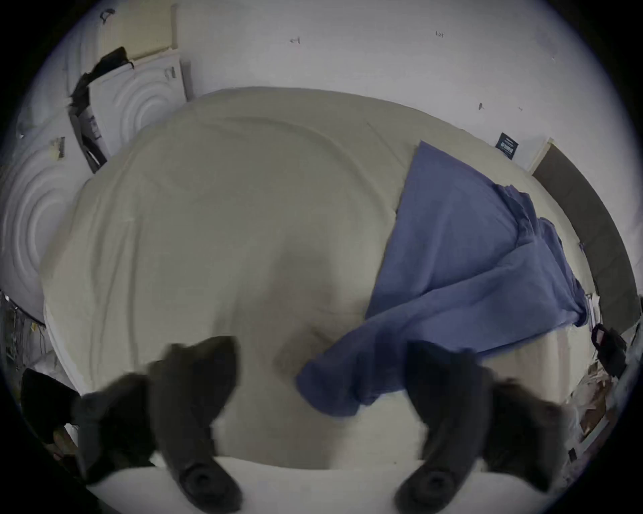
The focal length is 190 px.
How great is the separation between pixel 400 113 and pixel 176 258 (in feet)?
1.85

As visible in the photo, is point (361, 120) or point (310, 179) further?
point (361, 120)

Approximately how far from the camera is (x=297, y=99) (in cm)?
36.7

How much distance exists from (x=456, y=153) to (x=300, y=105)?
34.6 centimetres

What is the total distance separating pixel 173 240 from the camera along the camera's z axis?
0.14 m

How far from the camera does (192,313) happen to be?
11.8cm

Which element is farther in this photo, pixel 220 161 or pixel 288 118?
pixel 288 118

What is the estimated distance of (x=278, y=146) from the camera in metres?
0.22

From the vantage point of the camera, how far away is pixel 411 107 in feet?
1.66

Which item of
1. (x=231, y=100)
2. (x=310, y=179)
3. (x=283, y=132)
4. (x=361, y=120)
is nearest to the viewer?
(x=310, y=179)

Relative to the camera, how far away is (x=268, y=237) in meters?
0.15

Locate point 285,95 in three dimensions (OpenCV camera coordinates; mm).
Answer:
(-103, -460, 401)

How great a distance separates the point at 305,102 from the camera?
0.35m

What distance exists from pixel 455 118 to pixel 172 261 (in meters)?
1.22

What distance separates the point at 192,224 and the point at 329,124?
10.17 inches

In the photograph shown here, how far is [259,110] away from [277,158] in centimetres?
23.0

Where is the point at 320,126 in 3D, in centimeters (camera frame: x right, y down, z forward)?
(-0.2, -20.9, 25.6)

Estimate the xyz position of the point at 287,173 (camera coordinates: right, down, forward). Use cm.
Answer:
(-3.7, -8.9, 18.7)

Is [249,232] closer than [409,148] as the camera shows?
Yes

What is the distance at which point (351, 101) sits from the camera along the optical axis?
0.38 meters

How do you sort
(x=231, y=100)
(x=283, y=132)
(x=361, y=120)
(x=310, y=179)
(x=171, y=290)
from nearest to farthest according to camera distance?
(x=171, y=290)
(x=310, y=179)
(x=283, y=132)
(x=361, y=120)
(x=231, y=100)

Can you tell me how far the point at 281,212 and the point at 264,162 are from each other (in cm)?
8.5

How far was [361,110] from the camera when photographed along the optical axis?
0.34 meters
